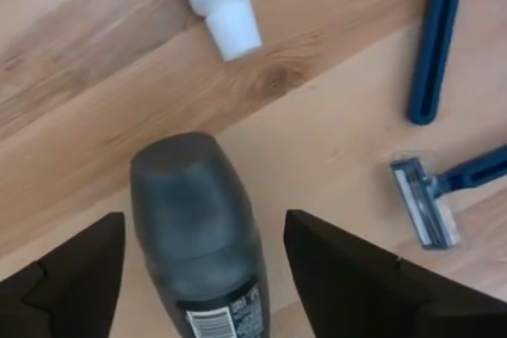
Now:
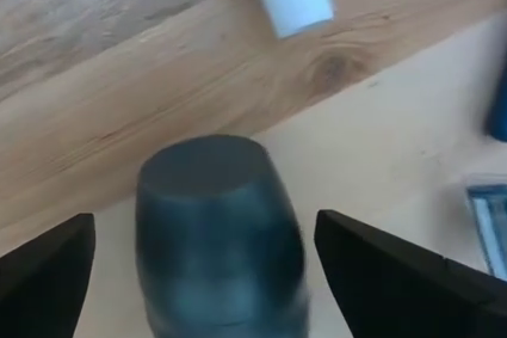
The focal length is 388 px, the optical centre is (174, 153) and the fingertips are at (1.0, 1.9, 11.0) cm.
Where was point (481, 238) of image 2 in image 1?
[404, 200]
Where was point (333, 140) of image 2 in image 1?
[284, 131]
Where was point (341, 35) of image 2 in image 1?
[281, 52]
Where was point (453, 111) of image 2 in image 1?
[379, 104]
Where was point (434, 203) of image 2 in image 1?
[370, 175]
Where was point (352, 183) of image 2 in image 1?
[302, 163]
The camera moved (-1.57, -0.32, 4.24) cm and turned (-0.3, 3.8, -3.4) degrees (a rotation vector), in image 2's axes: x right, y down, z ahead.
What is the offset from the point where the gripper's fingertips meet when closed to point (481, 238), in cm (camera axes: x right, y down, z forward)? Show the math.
Same point in image 1: (404, 200)
Lens distortion: small
With the camera's turn undone = (404, 200) rotated by (0.3, -3.8, 3.4) degrees = (367, 209)
Shift in x = 367 − 481 = -114 px
Pixels from centre = 367 − 174 = 193 px
Depth = (focal length × move right − pixels from centre × move ahead) / shift = (388 × (-1.57) − 193 × 4.24) / (-114) = (-609.16 − 818.32) / (-114) = -1427.48 / (-114) = 12.5 cm
Right of the camera = (x − centre x) × depth / focal length = (481 − 174) × 12.5 / 388 = 9.9 cm
Down from the camera = (y − centre y) × depth / focal length = (238 − 153) × 12.5 / 388 = 2.7 cm
From the fingertips = (right, down, depth) − fingertips = (9.9, 2.7, 12.5) − (1.0, 1.9, 11.0) = (8.9, 0.8, 1.5) cm
Would the fingertips close on that exact spot? no
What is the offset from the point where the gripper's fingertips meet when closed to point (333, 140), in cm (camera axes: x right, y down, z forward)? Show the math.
Same point in image 1: (284, 131)
Lens distortion: small
With the camera's turn undone = (284, 131) rotated by (0.3, -3.8, 3.4) degrees = (258, 135)
Shift in x = 258 − 333 = -75 px
Pixels from centre = 258 − 174 = 84 px
Depth = (focal length × move right − pixels from centre × move ahead) / shift = (388 × (-1.57) − 84 × 4.24) / (-75) = (-609.16 − 356.16) / (-75) = -965.32 / (-75) = 12.9 cm
Right of the camera = (x − centre x) × depth / focal length = (333 − 174) × 12.9 / 388 = 5.3 cm
Down from the camera = (y − centre y) × depth / focal length = (140 − 153) × 12.9 / 388 = -0.4 cm
From the fingertips = (right, down, depth) − fingertips = (5.3, -0.4, 12.9) − (1.0, 1.9, 11.0) = (4.3, -2.3, 1.9) cm
Would the fingertips close on that exact spot? no
